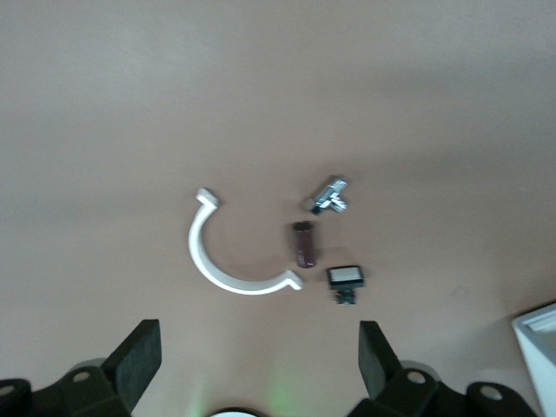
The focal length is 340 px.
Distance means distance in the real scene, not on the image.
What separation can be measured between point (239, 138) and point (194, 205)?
115 mm

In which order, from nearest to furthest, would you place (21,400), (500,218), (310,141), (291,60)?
(21,400) < (291,60) < (310,141) < (500,218)

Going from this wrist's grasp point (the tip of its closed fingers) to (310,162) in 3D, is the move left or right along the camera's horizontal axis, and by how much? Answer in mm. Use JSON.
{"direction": "right", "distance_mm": 49}

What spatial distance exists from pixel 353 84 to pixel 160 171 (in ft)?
0.889

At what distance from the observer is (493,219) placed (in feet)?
1.552

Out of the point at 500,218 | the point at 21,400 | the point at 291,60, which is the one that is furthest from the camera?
the point at 500,218

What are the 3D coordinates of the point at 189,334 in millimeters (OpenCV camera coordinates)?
(-153, 205, 564)

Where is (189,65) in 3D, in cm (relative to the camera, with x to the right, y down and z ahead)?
(-10.8, -17.3, 39.6)

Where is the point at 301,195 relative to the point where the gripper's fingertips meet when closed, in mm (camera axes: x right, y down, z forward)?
(39, -85, 297)

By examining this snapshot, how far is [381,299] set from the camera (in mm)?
530

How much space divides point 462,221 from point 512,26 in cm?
24.2

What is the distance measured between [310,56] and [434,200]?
0.252m

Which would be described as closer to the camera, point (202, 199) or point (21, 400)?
point (21, 400)

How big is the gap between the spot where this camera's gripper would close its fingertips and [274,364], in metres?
0.473

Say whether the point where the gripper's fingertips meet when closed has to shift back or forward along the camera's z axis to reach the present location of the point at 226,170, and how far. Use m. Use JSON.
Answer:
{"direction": "forward", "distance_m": 0.284}

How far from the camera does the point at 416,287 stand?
52.1 centimetres

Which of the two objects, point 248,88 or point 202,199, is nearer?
point 248,88

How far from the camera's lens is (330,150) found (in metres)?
0.436

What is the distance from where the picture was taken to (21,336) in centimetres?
57.1

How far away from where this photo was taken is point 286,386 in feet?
2.007

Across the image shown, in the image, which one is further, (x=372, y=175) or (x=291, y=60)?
(x=372, y=175)

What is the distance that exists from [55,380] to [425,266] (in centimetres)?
67.9

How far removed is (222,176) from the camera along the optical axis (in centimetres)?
45.1

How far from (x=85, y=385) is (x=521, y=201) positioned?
0.536m

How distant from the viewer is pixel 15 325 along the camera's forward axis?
0.560 meters

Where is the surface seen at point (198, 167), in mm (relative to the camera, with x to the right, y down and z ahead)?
(-109, -60, 447)

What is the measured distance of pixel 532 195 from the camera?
18.00 inches
